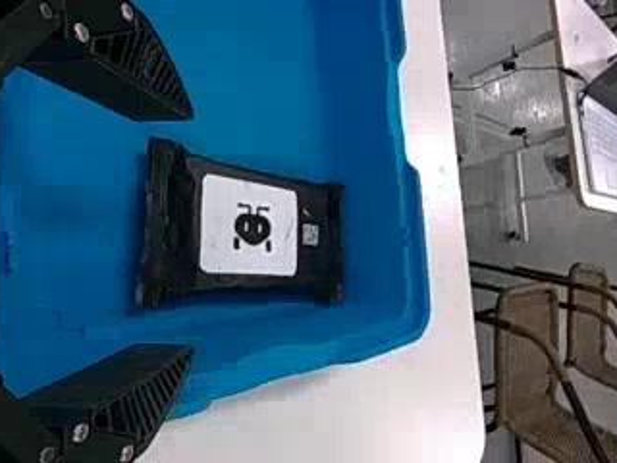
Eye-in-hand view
is pixel (508, 249) more distant from the lens than the white-labelled package at (249, 228)
Answer in JSON. Answer: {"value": true}
Pixel (97, 68) from the white-labelled package at (249, 228), distance, in centimeters? Answer in JSON. Answer: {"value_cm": 14.0}
10 cm: is pixel (139, 76) farther than that from the camera? Answer in JSON. Answer: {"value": true}
